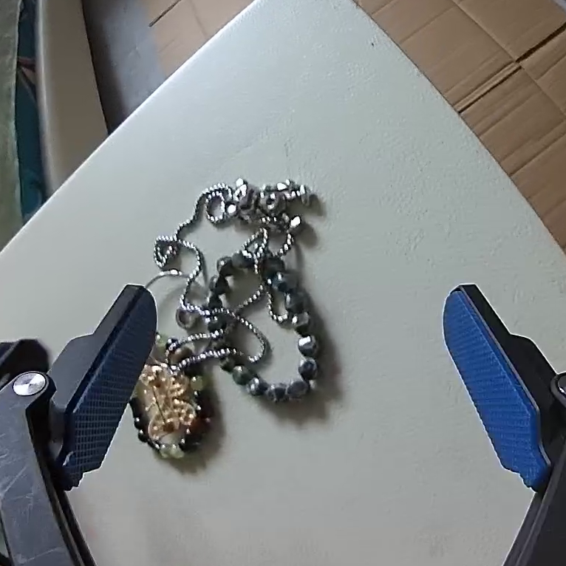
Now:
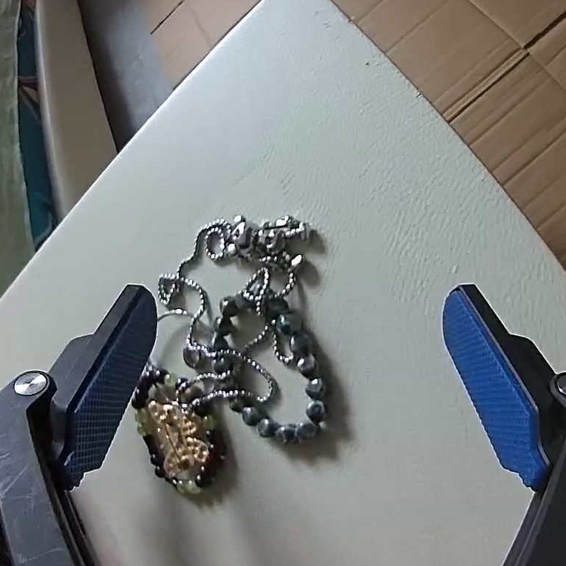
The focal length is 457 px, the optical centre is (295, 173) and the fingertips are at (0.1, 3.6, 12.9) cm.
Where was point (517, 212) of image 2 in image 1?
[519, 195]
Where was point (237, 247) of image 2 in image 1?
[238, 209]
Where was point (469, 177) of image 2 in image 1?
[471, 156]
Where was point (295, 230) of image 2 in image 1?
[296, 193]
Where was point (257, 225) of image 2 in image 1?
[259, 188]
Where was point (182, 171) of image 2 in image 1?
[186, 138]
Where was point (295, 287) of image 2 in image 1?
[293, 248]
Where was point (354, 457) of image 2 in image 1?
[343, 418]
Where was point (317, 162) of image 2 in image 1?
[320, 131]
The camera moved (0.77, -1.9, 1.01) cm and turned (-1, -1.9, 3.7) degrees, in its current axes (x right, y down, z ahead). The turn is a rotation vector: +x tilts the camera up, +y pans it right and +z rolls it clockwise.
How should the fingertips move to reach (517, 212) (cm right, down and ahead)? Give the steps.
Same point in image 1: (519, 195)
Lens distortion: too large to triangulate
Estimated depth ≈ 14.5 cm
Right of the camera ≈ 7.7 cm
Down from the camera ≈ 1.4 cm
Offset = (right, down, depth) - fingertips = (7.7, 1.4, 14.5) - (0.1, 3.6, 12.9) = (7.6, -2.2, 1.6) cm
If I closed now, would that point be between the fingertips? no
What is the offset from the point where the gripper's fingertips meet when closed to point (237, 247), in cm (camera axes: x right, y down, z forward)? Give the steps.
Same point in image 1: (238, 209)
Lens distortion: small
With the camera's turn undone = (238, 209) rotated by (1, 1.9, -3.7) degrees = (256, 204)
Shift in y = 204 - 247 = -43 px
Pixels from centre = 204 - 173 = 31 px
Depth = (focal length * move down - pixels from centre * move ahead) / shift = (457 * (-1.9) - 31 * 1.01) / (-43) = (-868.3 - 31.31) / (-43) = -899.61 / (-43) = 20.9 cm
Right of the camera = (x - centre x) * depth / focal length = (237 - 295) * 20.9 / 457 = -2.7 cm
Down from the camera = (y - centre y) * depth / focal length = (247 - 173) * 20.9 / 457 = 3.4 cm
Offset = (right, down, depth) - fingertips = (-2.7, 3.4, 20.9) - (0.1, 3.6, 12.9) = (-2.8, -0.2, 8.0) cm
If I closed now, would that point be between the fingertips? no
